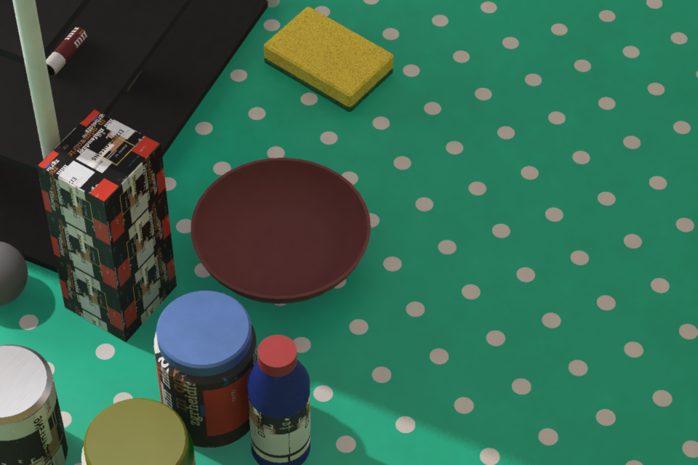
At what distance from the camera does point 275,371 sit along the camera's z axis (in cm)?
133.3

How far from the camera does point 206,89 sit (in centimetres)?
168.5

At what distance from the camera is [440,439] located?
1.453 m

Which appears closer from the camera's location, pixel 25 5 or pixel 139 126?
pixel 25 5

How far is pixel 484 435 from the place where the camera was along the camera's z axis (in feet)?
4.777

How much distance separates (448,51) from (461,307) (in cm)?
30.9

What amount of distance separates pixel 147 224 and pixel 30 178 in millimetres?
216

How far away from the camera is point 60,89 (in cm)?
149.6

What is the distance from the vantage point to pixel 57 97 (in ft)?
4.889

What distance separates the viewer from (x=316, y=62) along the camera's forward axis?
5.518 ft

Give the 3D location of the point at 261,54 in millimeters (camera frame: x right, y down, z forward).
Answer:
(-86, -174, 1722)

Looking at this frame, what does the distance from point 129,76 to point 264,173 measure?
15.9 cm

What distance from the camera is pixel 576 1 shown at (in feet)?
5.815

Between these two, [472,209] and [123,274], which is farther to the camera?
[472,209]

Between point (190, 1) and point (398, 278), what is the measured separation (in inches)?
12.22

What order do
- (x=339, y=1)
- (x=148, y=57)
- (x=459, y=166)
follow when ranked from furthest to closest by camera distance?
(x=339, y=1)
(x=459, y=166)
(x=148, y=57)

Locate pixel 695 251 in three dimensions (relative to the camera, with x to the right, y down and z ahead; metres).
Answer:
(0.311, 0.017, 1.578)
